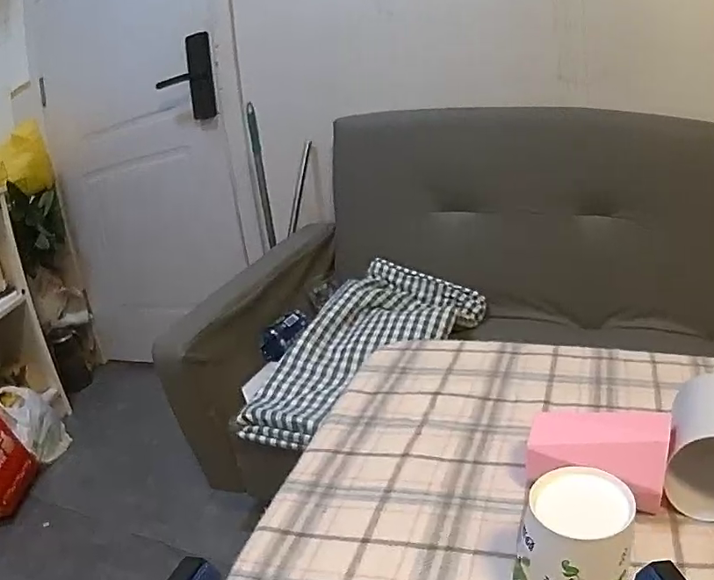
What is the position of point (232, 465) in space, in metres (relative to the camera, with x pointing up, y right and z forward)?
(-0.313, -0.237, 0.946)

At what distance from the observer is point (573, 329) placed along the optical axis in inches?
40.35

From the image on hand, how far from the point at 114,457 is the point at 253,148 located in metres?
0.898

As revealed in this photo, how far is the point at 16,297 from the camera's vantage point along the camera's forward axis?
4.884 ft

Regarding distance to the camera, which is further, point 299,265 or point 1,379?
point 1,379

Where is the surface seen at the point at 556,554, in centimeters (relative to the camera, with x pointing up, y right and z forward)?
(-11.5, 8.8, 20.7)

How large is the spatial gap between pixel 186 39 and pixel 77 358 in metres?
1.180

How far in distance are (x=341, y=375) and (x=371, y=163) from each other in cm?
51.7

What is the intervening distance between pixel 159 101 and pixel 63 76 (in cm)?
49.4

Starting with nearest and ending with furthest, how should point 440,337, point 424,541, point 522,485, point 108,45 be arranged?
point 424,541 → point 522,485 → point 440,337 → point 108,45

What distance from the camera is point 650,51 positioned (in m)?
0.951

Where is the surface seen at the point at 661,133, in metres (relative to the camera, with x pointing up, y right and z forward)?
(0.339, 0.571, 0.911)

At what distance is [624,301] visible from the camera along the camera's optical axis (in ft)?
3.291

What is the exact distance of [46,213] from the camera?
1613 mm

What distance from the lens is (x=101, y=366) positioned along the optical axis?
6.459 feet

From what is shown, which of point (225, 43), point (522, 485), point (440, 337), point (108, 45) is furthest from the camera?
point (108, 45)

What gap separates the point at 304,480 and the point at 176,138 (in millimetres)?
1360

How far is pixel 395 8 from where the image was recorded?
114.4 centimetres

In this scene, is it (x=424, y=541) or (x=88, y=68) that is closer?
(x=424, y=541)

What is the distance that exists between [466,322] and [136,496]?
88.2 cm

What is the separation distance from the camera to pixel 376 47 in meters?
1.194

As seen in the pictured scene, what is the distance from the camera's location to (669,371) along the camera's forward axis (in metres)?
0.470

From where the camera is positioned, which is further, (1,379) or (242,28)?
(1,379)
